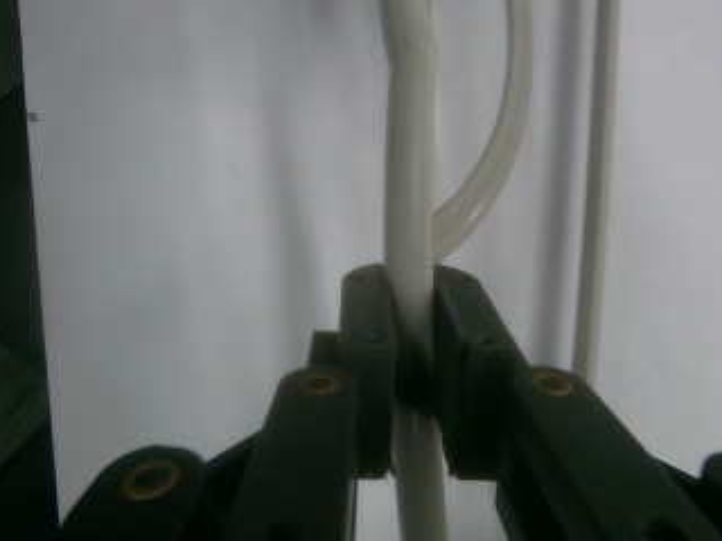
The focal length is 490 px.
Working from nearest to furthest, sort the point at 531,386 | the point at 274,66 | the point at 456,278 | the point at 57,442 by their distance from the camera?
1. the point at 531,386
2. the point at 456,278
3. the point at 57,442
4. the point at 274,66

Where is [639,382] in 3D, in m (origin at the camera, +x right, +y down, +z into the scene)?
(0.101, 0.041, 0.178)

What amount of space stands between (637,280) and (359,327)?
146mm

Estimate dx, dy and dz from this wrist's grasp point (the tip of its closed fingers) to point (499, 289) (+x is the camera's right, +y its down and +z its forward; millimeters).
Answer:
(40, 0, 61)

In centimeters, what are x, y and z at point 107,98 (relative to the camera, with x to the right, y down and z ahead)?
(-8.4, -5.7, 16.1)

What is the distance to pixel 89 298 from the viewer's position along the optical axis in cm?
15.3

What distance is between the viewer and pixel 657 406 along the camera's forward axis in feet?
0.582

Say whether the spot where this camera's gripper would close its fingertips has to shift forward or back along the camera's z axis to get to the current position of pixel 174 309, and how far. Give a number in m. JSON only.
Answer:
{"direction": "forward", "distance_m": 0.044}

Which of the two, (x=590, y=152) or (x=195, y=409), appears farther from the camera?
(x=590, y=152)

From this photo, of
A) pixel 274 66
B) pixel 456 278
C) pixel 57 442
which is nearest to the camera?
pixel 456 278

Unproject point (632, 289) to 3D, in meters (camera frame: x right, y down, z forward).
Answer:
(0.101, 0.007, 0.181)

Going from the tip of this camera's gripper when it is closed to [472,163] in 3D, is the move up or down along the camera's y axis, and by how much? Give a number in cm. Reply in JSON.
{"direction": "up", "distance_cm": 4.5}

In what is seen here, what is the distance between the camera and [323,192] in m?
0.168

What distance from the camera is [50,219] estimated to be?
0.507 feet

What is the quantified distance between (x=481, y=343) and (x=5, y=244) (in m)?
0.228

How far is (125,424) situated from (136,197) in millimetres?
72

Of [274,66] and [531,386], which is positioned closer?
[531,386]

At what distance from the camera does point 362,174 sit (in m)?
0.171

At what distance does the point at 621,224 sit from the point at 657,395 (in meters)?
0.064

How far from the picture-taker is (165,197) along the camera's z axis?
0.160 m

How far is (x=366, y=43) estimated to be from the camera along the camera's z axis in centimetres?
17.7

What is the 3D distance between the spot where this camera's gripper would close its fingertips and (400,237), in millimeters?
22

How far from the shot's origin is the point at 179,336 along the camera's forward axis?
0.156m

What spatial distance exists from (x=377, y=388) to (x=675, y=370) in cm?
15.8

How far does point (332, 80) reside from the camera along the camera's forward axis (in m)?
0.173

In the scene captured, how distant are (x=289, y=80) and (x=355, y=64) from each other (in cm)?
2.4

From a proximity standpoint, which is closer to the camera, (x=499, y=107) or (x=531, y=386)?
(x=531, y=386)
